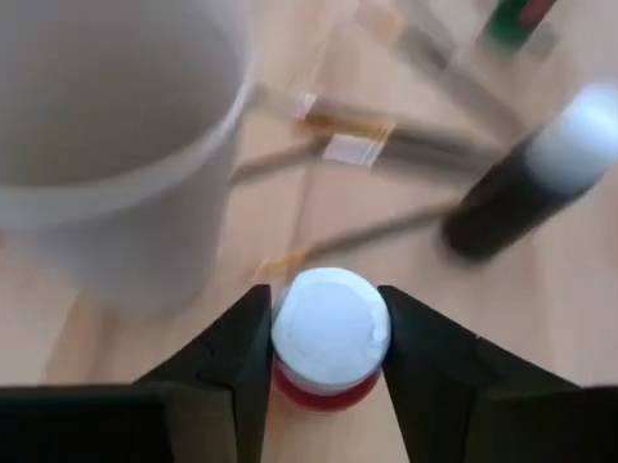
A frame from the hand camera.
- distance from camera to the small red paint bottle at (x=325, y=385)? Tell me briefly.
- Along the camera's viewing axis, the small red paint bottle at (x=325, y=385) is 8.5 cm out.
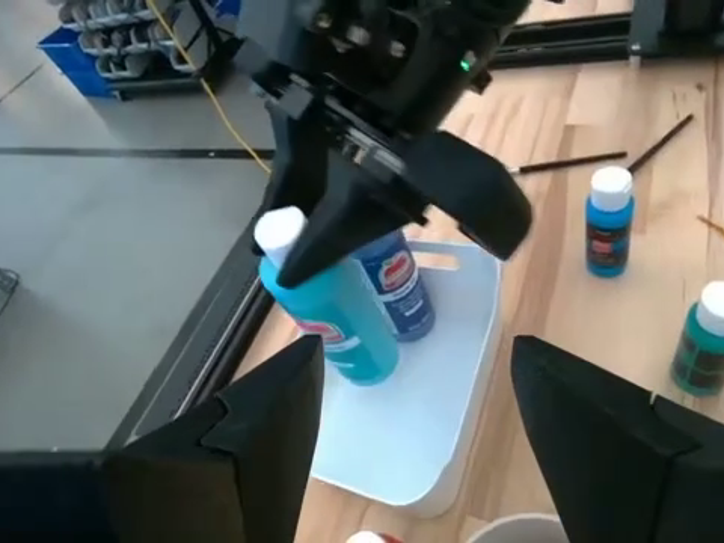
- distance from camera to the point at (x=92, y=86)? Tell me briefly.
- Along the camera's viewing axis, the point at (x=92, y=86) is 334.5 cm out.
